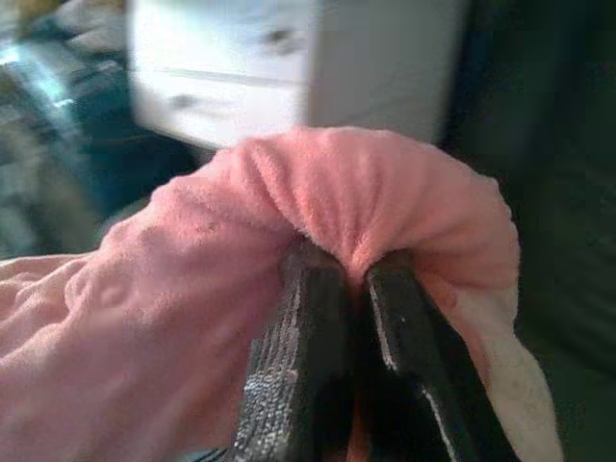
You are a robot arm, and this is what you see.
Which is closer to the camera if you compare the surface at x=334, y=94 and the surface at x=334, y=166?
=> the surface at x=334, y=166
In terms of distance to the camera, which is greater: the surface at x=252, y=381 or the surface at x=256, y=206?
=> the surface at x=256, y=206
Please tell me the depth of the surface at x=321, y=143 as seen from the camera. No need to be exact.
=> 4 in
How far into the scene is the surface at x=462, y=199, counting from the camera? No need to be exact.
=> 4 in
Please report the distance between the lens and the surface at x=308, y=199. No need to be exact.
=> 4 in
